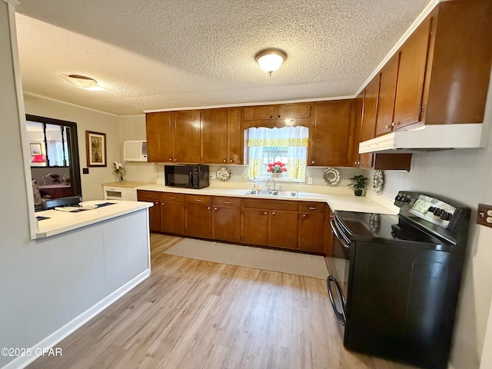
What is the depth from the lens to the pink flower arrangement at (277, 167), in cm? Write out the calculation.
Edge pixels: (267, 167), (286, 167)
Actual size parallel to the image plane ≈ 32.3 cm
Size in the image = 286 - 267 = 19 px
Focal length ≈ 210 px
Distance = focal length * actual size / size in the image = 210 * 32.3 / 19 = 357.0 cm
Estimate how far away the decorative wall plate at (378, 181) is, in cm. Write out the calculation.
Edge pixels: (377, 169), (377, 193)
Actual size parallel to the image plane ≈ 30.0 cm
Size in the image = 193 - 169 = 24 px
Distance = focal length * actual size / size in the image = 210 * 30.0 / 24 = 262.5 cm
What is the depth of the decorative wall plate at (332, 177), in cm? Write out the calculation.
Edge pixels: (331, 167), (331, 186)
Actual size parallel to the image plane ≈ 30.8 cm
Size in the image = 186 - 167 = 19 px
Distance = focal length * actual size / size in the image = 210 * 30.8 / 19 = 340.4 cm
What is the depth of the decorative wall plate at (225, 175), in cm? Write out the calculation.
Edge pixels: (216, 174), (231, 174)
Actual size parallel to the image plane ≈ 29.2 cm
Size in the image = 231 - 216 = 15 px
Distance = focal length * actual size / size in the image = 210 * 29.2 / 15 = 408.8 cm
